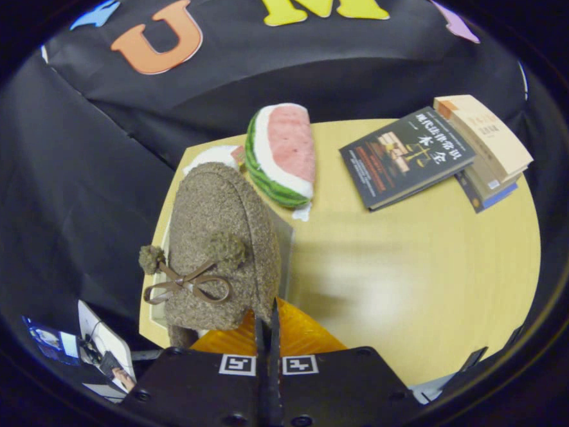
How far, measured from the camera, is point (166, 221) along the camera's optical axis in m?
0.593

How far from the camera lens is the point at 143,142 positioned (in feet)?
2.438

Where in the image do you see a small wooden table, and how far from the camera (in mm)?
(423, 283), 306 mm

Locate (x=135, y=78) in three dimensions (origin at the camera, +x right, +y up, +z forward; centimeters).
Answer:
(-51.7, 54.7, 41.8)

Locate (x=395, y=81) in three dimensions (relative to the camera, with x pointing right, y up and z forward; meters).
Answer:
(0.352, 0.460, 0.436)

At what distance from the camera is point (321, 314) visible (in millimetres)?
349

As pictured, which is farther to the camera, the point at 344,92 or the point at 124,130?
the point at 124,130

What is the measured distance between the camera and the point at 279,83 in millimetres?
514

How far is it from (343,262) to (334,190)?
183mm

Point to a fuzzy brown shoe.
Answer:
(220, 245)

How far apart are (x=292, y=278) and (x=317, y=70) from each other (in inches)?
24.79

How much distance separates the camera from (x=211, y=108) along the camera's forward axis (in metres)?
0.605

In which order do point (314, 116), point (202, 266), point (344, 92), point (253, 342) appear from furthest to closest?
point (314, 116) > point (344, 92) > point (202, 266) > point (253, 342)

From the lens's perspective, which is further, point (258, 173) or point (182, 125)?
point (182, 125)

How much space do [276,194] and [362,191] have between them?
0.558ft

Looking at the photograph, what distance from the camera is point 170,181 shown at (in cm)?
92.4

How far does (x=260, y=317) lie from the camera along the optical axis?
0.107 meters

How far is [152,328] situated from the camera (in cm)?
45.2

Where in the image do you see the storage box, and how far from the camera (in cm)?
[287,245], 40.7 cm

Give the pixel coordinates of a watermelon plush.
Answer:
(283, 154)

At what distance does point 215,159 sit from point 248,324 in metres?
0.451
